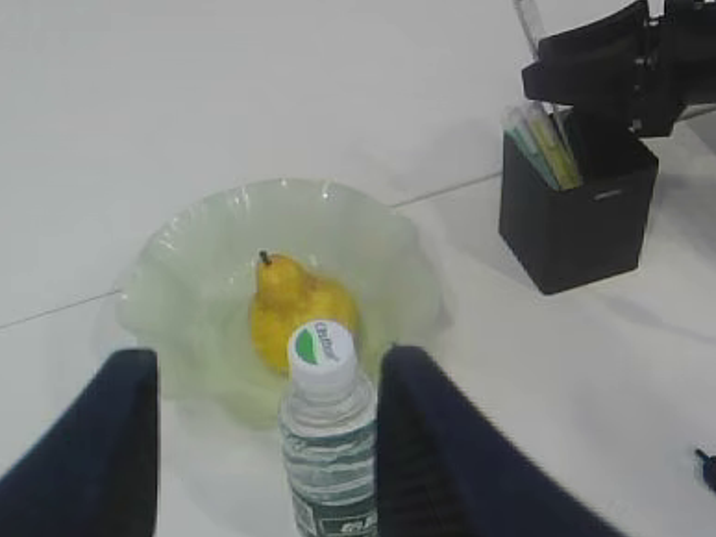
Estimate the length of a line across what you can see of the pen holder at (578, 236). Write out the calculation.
Physical size ≈ 9.7 cm
Edges: (502, 199), (648, 207)
Size in pixels = √((648 - 502)² + (207 - 199)²) = 146 px
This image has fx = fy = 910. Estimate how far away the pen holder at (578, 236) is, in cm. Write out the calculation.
Depth = focal length × physical size / size in pixels = 910 × 9.7 / 146 = 60.5 cm
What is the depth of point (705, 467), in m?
0.53
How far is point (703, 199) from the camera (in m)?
0.70
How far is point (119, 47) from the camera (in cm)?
98.0
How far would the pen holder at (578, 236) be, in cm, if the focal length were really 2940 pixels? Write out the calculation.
Depth = focal length × physical size / size in pixels = 2940 × 9.7 / 146 = 195.3 cm
